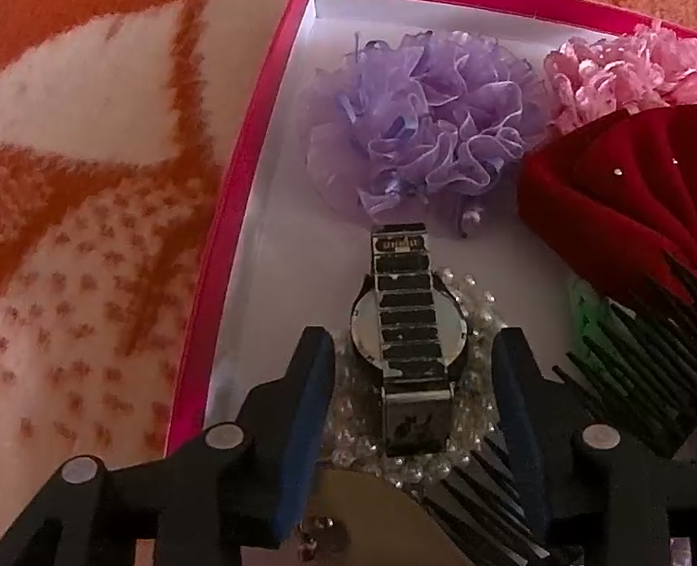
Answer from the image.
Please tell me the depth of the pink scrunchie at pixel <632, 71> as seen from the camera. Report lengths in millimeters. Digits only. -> 139
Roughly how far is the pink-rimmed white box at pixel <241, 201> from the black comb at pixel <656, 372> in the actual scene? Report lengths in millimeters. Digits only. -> 126
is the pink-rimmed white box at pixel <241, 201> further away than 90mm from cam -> Yep.
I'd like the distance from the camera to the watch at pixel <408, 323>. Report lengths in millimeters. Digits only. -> 124
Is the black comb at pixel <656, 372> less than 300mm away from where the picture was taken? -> Yep.
